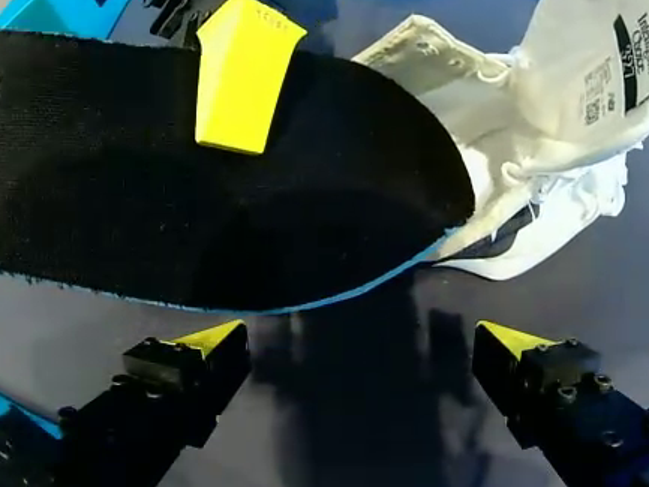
Prompt: Camera-wise, the spot at pixel x=475, y=68 or the spot at pixel x=258, y=72, which is closer? Reply in plain English.
Response: the spot at pixel x=258, y=72

Prompt: Find the distance between the spot at pixel x=240, y=433 and the camera. Reply in plain English.
Response: Its depth is about 6.9 in.

Prompt: Pick the farther one: the spot at pixel x=445, y=14 or the spot at pixel x=559, y=411. Reply in plain English.
Response: The spot at pixel x=445, y=14 is further.

Prompt: I'm checking: the spot at pixel x=320, y=224 further than 2.4 in from the camera? Return a boolean.
Response: true

Prompt: What's the depth to the spot at pixel x=583, y=240? Reply in plain English.
Response: Estimated at 7.0 in.

Prompt: Estimate the real-world distance between the spot at pixel x=320, y=224 and the spot at pixel x=475, y=68. Reply in plain English.
Response: Roughly 3.5 in in a straight line.

Prompt: Please give distance of the spot at pixel x=445, y=14 from the spot at pixel x=583, y=240. Reply in plain English.
Response: Approximately 10.0 in.

Prompt: What's the as-the-crow-flies distance from the spot at pixel x=559, y=411 to the spot at pixel x=258, y=72? Reply in plain English.
Response: Just about 4.1 in.

